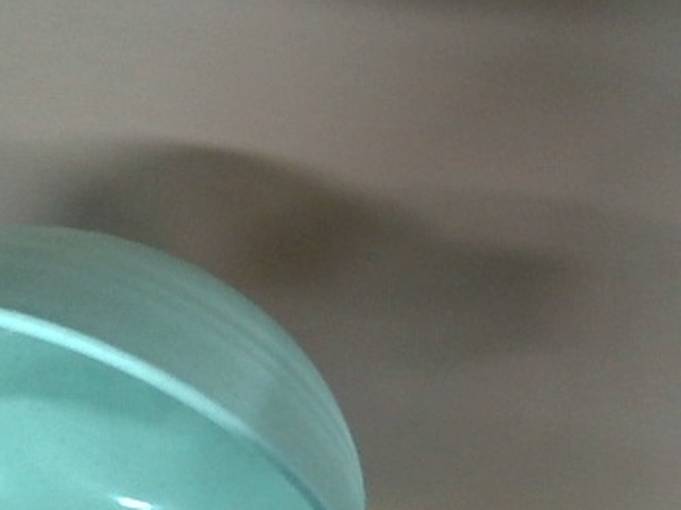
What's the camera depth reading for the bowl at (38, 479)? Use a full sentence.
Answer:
Measured from the camera, the bowl at (38, 479) is 195 mm away.
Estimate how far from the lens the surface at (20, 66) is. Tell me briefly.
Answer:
The surface at (20, 66) is at a depth of 199 mm.
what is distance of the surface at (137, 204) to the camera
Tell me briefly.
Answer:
The surface at (137, 204) sits 214 mm from the camera.
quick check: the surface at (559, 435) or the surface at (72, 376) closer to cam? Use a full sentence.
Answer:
Between the surface at (559, 435) and the surface at (72, 376), the one that comes first in depth is the surface at (72, 376).
